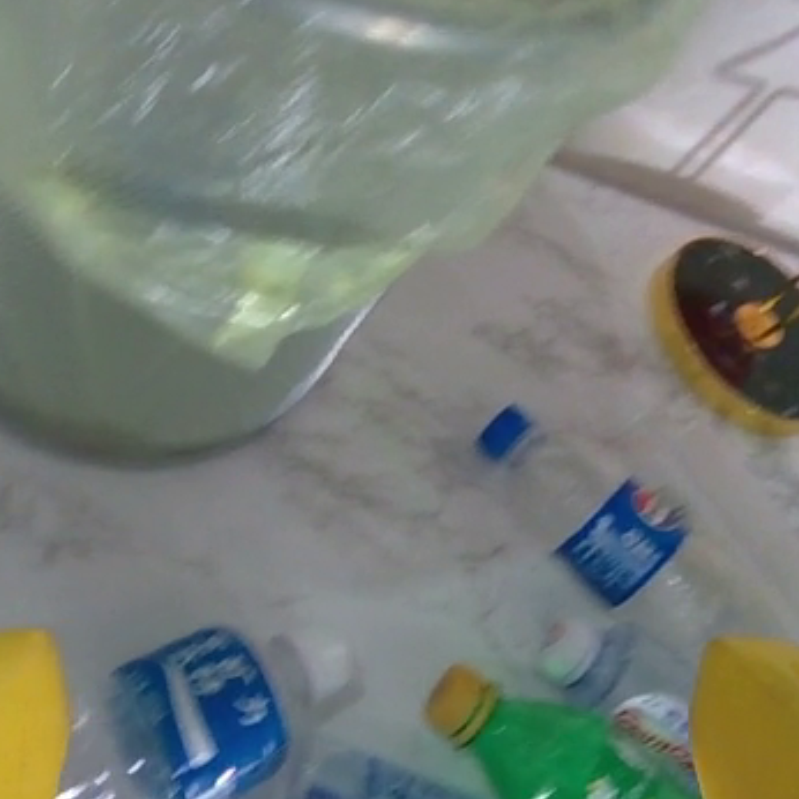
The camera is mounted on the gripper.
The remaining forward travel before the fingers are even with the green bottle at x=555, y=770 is 18.4 centimetres.
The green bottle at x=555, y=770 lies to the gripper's right.
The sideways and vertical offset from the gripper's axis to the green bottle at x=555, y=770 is 7.3 centimetres right and 24.8 centimetres down.
